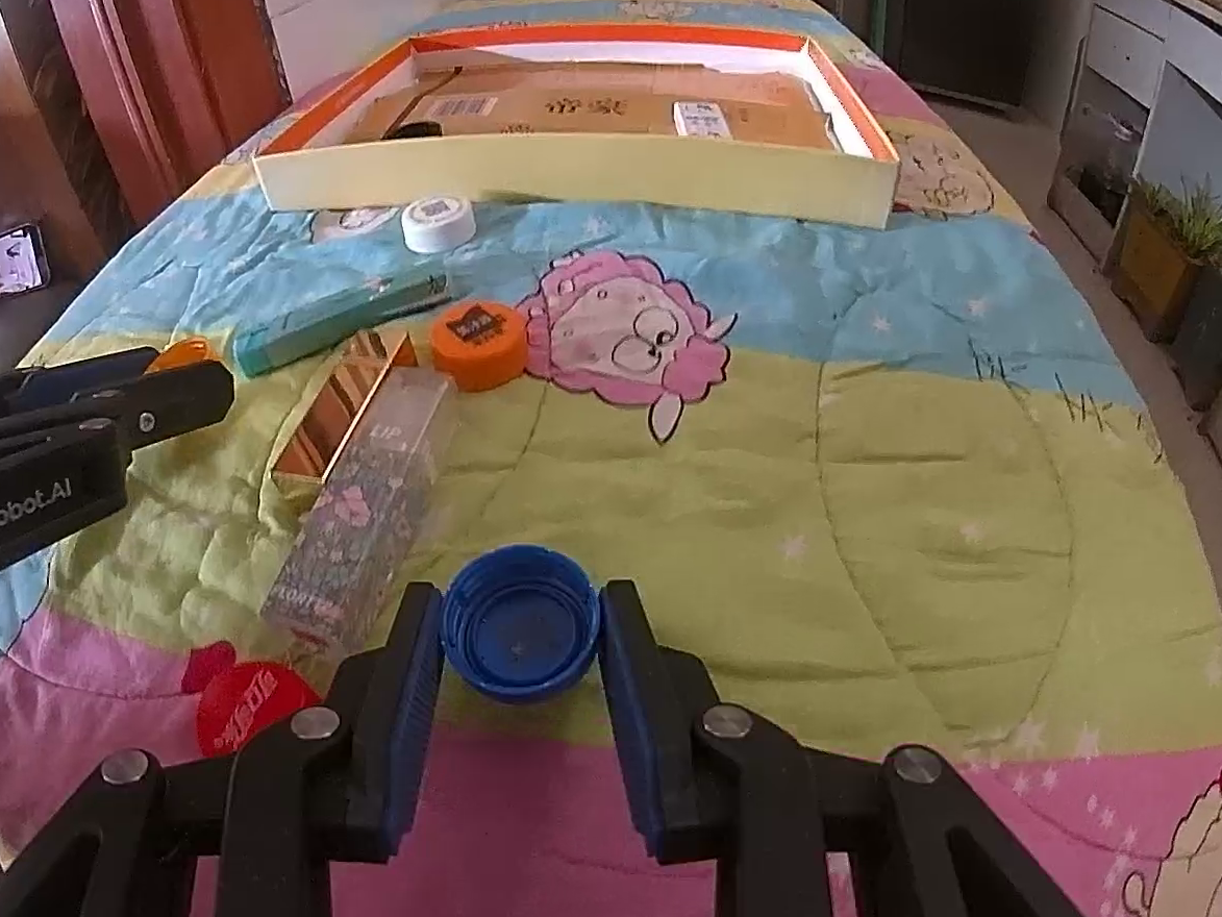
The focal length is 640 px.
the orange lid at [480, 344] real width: 29 millimeters
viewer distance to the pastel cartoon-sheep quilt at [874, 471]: 157 millimeters
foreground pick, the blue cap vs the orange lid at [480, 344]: The blue cap
